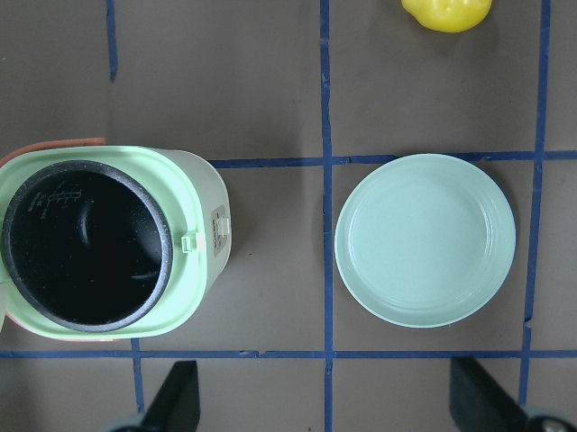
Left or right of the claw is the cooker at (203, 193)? left
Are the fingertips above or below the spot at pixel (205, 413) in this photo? above
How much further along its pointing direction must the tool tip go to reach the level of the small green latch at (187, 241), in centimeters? 17.0 centimeters
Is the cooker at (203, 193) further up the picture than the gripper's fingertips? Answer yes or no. yes
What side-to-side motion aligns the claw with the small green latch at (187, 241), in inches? 3.7 inches to the left
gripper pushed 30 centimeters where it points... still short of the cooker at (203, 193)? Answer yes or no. no
